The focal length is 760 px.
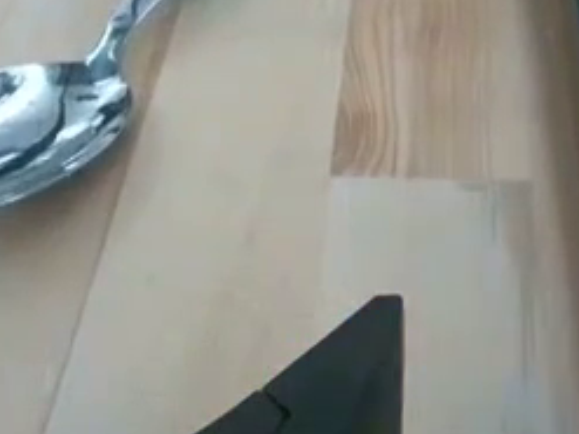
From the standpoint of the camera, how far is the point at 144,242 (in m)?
0.16

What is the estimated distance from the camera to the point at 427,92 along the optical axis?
179 millimetres

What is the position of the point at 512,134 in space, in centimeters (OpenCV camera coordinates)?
(5.1, -1.9, 16.8)

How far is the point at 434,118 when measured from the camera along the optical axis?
6.84 inches

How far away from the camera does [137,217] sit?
166 millimetres

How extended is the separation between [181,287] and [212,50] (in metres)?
0.07

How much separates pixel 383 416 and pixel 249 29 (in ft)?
0.45

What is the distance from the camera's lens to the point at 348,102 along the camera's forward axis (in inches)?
7.07

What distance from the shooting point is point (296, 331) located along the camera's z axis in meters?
0.14

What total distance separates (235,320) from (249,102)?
0.06 m

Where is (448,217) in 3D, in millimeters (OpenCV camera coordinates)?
(33, 0, 157)

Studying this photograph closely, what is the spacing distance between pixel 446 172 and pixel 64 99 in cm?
8.1

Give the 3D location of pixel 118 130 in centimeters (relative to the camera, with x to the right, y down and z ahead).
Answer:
(-3.5, -1.9, 17.1)

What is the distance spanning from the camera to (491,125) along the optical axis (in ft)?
0.56

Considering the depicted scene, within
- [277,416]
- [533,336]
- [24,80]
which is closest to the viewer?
[277,416]

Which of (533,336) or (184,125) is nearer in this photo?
(533,336)

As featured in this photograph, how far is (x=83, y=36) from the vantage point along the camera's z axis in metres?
0.20

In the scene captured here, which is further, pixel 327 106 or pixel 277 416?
pixel 327 106

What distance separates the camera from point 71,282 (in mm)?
158

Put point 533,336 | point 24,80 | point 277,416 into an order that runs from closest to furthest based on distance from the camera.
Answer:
point 277,416 < point 533,336 < point 24,80

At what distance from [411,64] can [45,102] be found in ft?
0.27

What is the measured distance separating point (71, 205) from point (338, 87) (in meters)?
0.07

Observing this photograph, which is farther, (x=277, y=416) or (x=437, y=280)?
(x=437, y=280)
